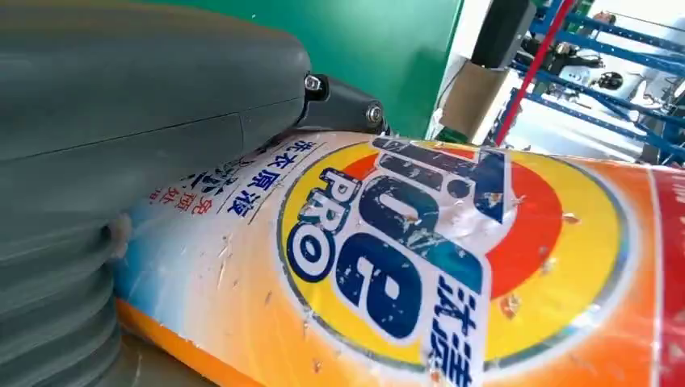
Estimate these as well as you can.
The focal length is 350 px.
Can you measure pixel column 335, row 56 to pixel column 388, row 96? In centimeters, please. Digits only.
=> 22.0
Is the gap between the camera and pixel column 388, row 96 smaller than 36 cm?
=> no
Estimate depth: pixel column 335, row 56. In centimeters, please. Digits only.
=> 47.1
